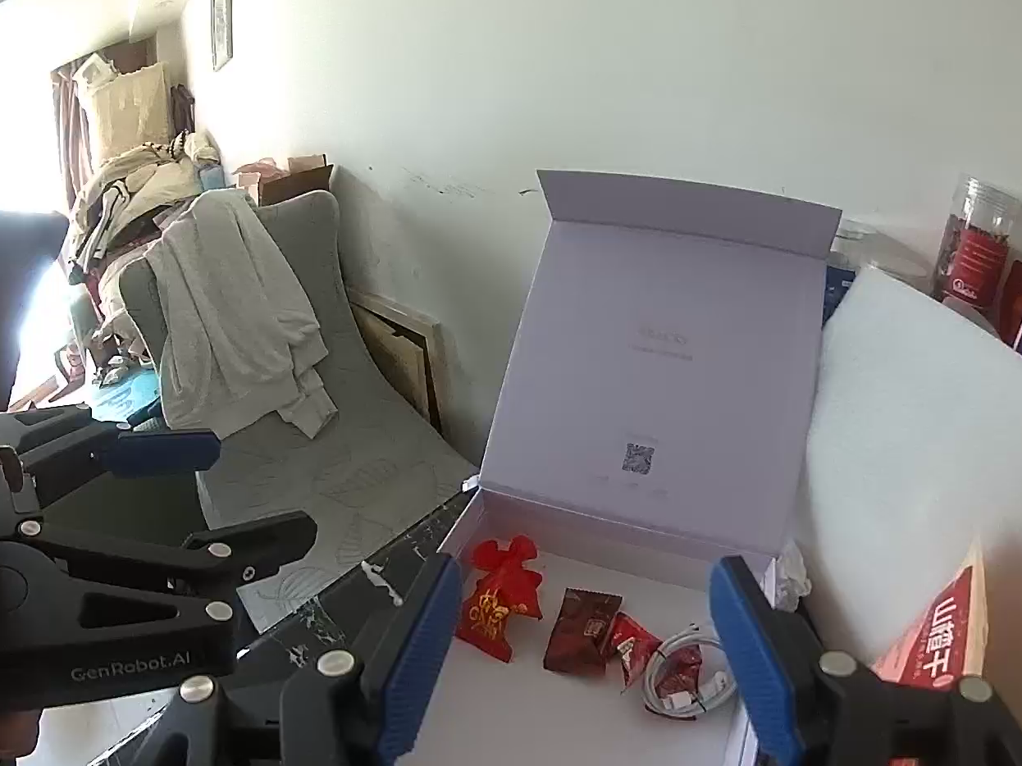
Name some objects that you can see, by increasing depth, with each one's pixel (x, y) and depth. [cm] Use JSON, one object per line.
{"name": "clear jar with red label", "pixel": [974, 249], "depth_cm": 27.9}
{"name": "coiled white cable", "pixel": [714, 692], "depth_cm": 28.1}
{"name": "red snack packet", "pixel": [681, 673], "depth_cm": 29.0}
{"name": "red snack packet", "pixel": [634, 645], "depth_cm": 30.3}
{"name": "red snack packet", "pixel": [484, 616], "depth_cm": 30.9}
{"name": "dark red packet", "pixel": [578, 644], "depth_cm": 31.2}
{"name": "red snack packet", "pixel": [517, 585], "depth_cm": 32.8}
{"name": "gray sweatshirt", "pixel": [244, 343], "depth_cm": 71.5}
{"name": "gray armchair", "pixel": [378, 467], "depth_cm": 85.3}

